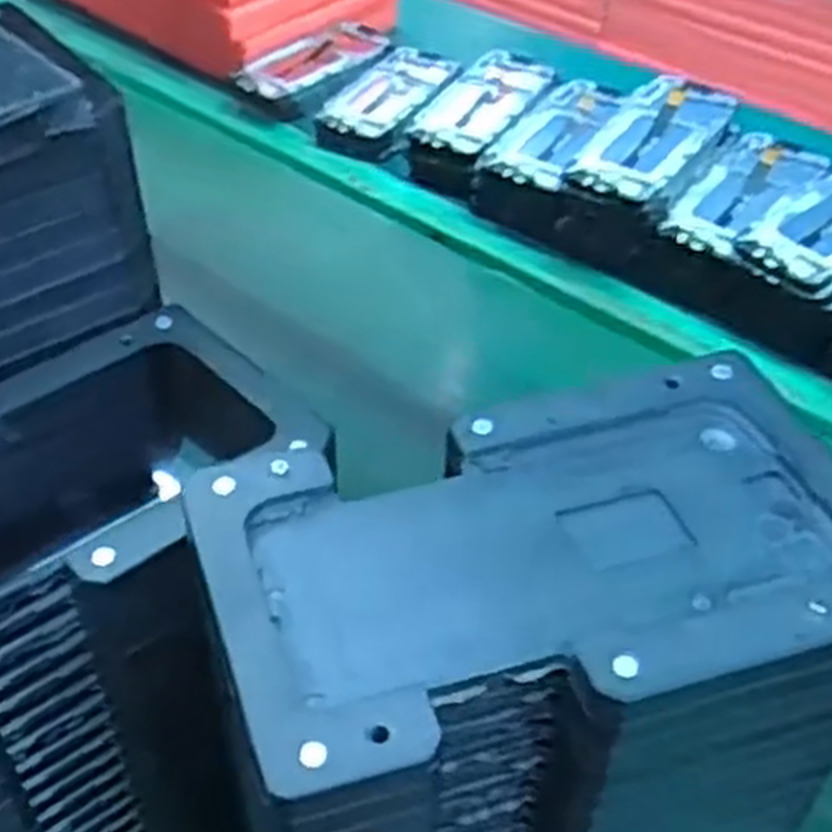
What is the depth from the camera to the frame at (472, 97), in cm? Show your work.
Opposite edges: (406, 132), (554, 71)
Real size parallel to the image plane ≈ 14.2 cm
Size in the image = √((554 - 406)² + (132 - 71)²) = 160 px
Focal length ≈ 1090 px
Depth = focal length · real size / size in the image = 1090 · 14.2 / 160 = 96.7 cm
